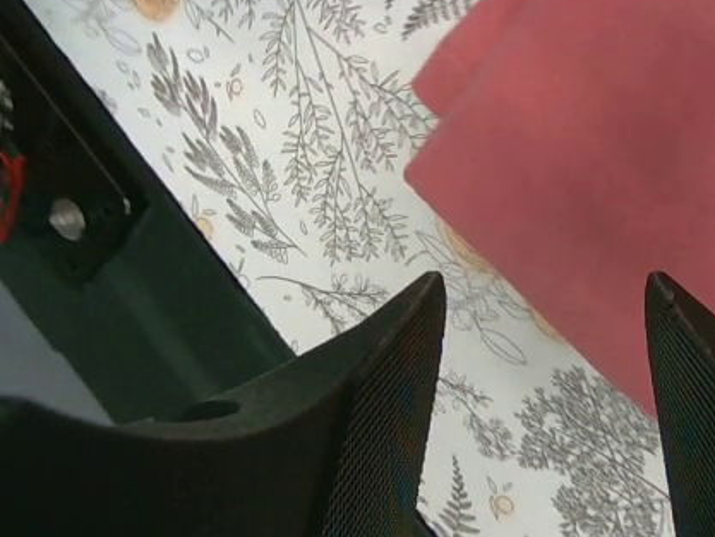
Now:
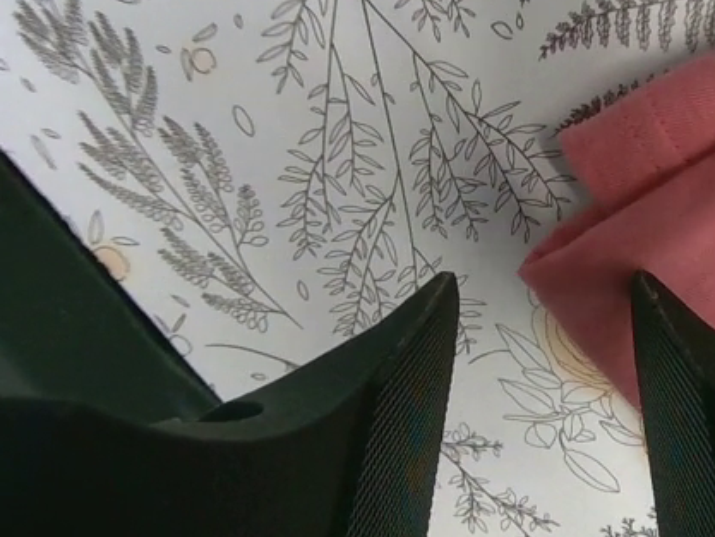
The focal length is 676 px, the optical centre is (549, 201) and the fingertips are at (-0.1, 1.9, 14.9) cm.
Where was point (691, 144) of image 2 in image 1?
[471, 60]
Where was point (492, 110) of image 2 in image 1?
[385, 80]
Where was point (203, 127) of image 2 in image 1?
[240, 128]
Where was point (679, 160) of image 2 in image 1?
[467, 72]
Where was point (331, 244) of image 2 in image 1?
[314, 191]
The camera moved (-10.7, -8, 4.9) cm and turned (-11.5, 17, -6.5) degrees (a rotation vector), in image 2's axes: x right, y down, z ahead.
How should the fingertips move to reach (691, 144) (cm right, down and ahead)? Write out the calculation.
In image 1: (471, 60)
Lens distortion: small
Corrected for the turn = (471, 60) rotated by (11.5, -17, 6.5) degrees = (268, -131)
Shift in x = 268 - 691 = -423 px
Pixels from centre = 268 - 549 = -281 px
Depth = (focal length * move right - pixels from centre * move ahead) / shift = (676 * (-10.7) - (-281) * 4.9) / (-423) = (-7233.2 - (-1376.9)) / (-423) = -5856.3 / (-423) = 13.8 cm
Right of the camera = (x - centre x) * depth / focal length = (691 - 549) * 13.8 / 676 = 2.9 cm
Down from the camera = (y - centre y) * depth / focal length = (144 - 201) * 13.8 / 676 = -1.2 cm
From the fingertips = (right, down, depth) - fingertips = (2.9, -1.2, 13.8) - (-0.1, 1.9, 14.9) = (3.0, -3.1, -1.1) cm
If I closed now, would that point be between the fingertips? no
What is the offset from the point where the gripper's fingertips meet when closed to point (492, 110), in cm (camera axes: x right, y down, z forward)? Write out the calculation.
In image 1: (385, 80)
Lens distortion: small
Corrected for the turn = (385, 80) rotated by (11.5, -17, 6.5) degrees = (156, -130)
Shift in x = 156 - 492 = -336 px
Pixels from centre = 156 - 549 = -393 px
Depth = (focal length * move right - pixels from centre * move ahead) / shift = (676 * (-10.7) - (-393) * 4.9) / (-336) = (-7233.2 - (-1925.7)) / (-336) = -5307.5 / (-336) = 15.8 cm
Right of the camera = (x - centre x) * depth / focal length = (492 - 549) * 15.8 / 676 = -1.3 cm
Down from the camera = (y - centre y) * depth / focal length = (110 - 201) * 15.8 / 676 = -2.1 cm
From the fingertips = (right, down, depth) - fingertips = (-1.3, -2.1, 15.8) - (-0.1, 1.9, 14.9) = (-1.2, -4.0, 0.9) cm
If I closed now, would that point be between the fingertips? no
